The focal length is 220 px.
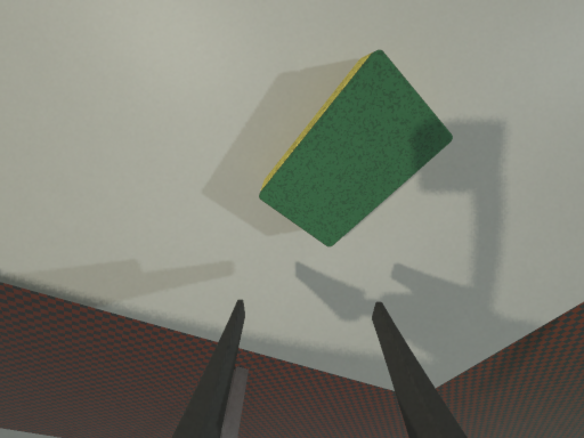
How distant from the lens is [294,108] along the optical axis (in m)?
0.133

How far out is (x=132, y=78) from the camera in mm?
126

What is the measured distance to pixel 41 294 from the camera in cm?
143.5

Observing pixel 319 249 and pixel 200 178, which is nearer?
pixel 200 178

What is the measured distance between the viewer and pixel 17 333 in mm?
1648

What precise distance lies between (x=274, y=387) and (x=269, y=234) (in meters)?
2.390

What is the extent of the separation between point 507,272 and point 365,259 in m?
0.127

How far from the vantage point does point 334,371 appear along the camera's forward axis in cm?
28.3

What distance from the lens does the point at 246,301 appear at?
0.718ft

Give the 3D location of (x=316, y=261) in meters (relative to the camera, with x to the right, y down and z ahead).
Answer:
(0.021, 0.037, 0.192)

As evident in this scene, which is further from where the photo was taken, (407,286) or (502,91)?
(407,286)

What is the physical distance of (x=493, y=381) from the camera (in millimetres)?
1936

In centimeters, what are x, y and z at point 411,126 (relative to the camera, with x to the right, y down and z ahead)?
(6.0, -4.6, 11.1)

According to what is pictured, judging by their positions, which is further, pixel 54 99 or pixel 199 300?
pixel 199 300

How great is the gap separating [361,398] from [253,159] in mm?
2721

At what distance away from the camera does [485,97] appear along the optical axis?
12.9 cm

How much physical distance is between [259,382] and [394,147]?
2415 millimetres
